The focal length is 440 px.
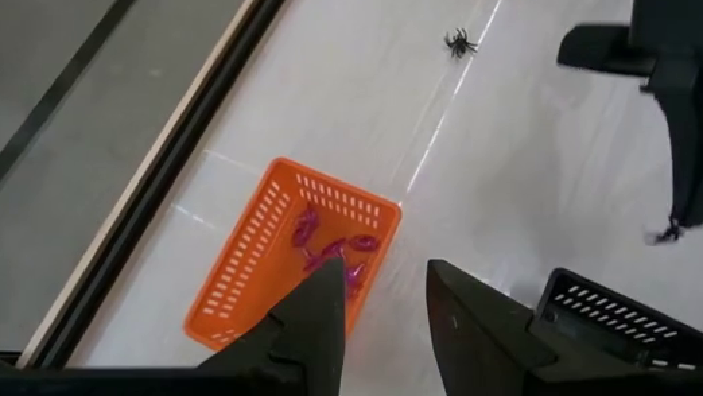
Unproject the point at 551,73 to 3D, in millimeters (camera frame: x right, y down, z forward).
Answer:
(192, -119, 420)

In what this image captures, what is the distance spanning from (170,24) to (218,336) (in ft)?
5.049

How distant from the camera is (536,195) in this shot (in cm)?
38.3

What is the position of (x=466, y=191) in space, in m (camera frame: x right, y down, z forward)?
(0.102, -0.005, 0.390)

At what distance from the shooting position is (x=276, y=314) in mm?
74

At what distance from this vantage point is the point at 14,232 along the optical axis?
1354mm

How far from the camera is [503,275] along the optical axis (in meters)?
0.365

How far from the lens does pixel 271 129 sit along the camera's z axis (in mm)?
427

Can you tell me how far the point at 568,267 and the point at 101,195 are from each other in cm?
139.8

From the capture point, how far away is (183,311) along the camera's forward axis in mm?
378

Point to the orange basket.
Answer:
(265, 255)

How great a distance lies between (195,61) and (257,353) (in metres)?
1.602

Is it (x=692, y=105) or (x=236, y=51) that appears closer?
(x=692, y=105)

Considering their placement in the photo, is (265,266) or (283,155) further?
(283,155)

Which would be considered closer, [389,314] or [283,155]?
[389,314]

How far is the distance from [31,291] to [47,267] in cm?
8.1

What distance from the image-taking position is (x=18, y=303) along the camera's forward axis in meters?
1.277

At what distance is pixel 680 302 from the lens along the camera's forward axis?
346mm
